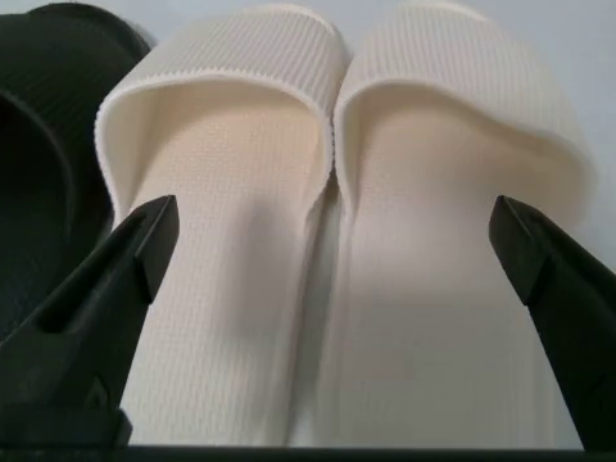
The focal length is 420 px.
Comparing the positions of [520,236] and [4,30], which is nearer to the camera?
[520,236]

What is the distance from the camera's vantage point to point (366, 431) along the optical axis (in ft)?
0.53

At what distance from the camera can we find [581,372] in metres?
0.08

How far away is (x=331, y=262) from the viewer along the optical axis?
19.1 centimetres

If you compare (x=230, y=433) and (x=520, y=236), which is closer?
(x=520, y=236)

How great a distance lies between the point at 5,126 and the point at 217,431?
16.6cm

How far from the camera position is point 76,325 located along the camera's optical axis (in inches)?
3.04

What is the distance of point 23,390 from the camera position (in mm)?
63

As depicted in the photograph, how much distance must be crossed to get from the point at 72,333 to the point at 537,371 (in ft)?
0.55

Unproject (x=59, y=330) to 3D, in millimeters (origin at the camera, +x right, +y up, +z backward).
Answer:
(-46, -19, -77)

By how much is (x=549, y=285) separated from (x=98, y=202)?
0.566 ft

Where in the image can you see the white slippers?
[348,220]

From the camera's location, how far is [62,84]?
0.18 m

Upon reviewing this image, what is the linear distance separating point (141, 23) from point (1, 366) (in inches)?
11.39

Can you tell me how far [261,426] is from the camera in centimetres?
16.0

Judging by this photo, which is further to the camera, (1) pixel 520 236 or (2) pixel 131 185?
(2) pixel 131 185

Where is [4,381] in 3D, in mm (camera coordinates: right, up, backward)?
(-48, -24, -65)

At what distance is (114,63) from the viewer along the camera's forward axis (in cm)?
20.9
